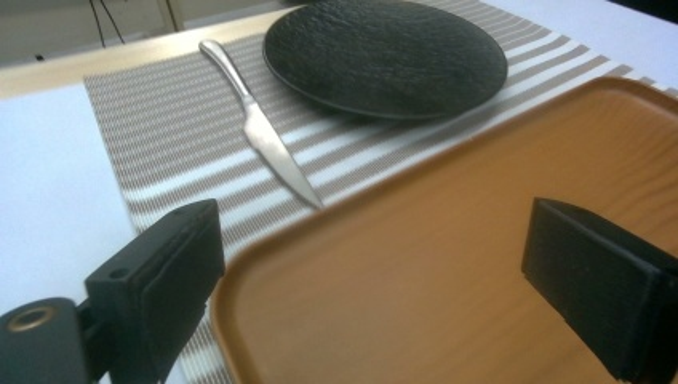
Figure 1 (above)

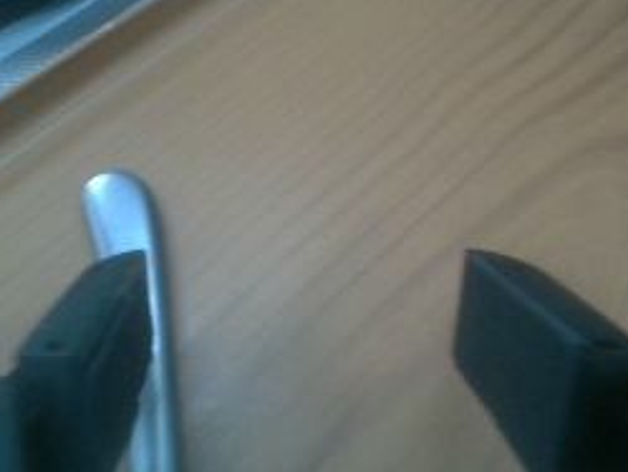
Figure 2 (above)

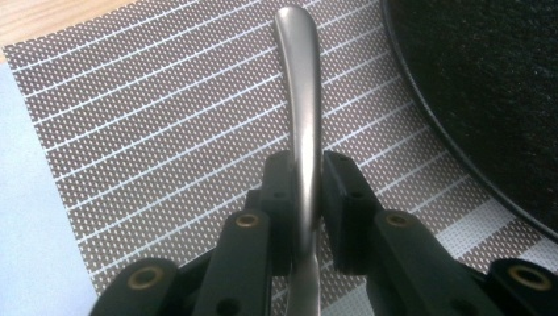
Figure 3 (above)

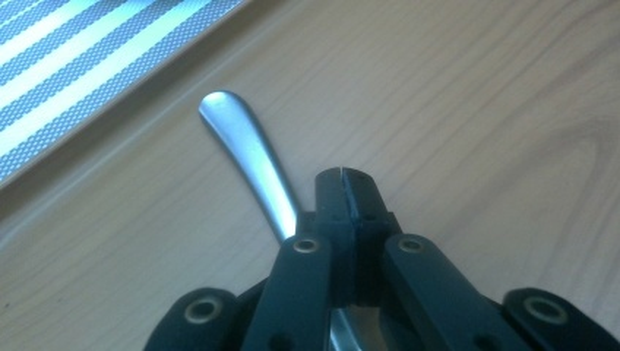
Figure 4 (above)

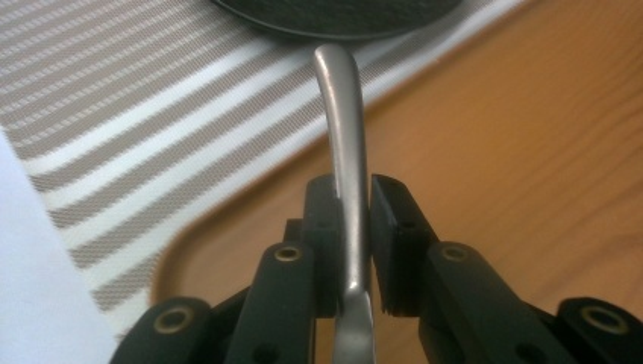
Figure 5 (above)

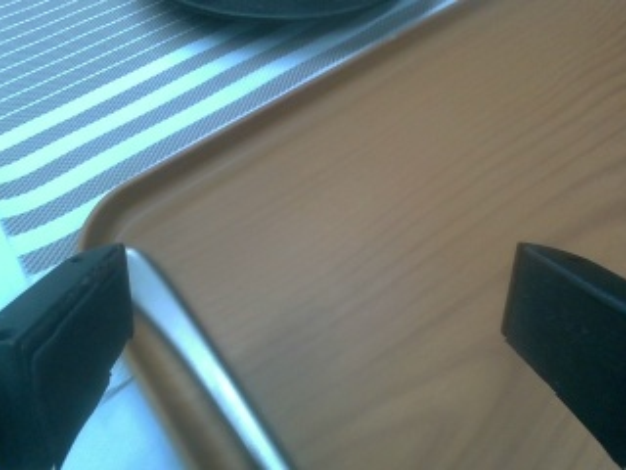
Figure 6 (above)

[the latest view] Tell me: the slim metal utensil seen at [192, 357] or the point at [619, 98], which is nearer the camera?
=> The slim metal utensil seen at [192, 357]
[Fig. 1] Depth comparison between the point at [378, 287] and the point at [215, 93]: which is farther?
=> The point at [215, 93]
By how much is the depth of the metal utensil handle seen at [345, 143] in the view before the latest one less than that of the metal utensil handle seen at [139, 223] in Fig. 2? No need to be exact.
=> 38 millimeters
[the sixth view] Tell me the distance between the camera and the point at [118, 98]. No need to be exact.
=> 216 millimeters
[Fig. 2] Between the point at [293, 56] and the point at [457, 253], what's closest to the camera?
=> The point at [457, 253]
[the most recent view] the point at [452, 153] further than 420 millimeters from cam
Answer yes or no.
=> No
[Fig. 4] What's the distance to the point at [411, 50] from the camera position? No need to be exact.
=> 140 millimeters
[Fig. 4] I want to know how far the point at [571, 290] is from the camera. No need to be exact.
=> 105 millimeters
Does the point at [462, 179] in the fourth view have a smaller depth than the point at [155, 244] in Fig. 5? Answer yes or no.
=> Yes
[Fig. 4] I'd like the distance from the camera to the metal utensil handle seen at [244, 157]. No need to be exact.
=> 119 millimeters
